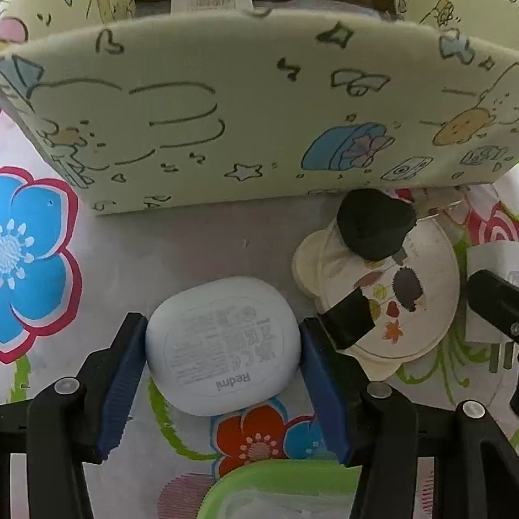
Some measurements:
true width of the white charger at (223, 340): 5.0 centimetres
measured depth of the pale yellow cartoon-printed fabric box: 7.7 centimetres
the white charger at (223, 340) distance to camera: 10.3 centimetres
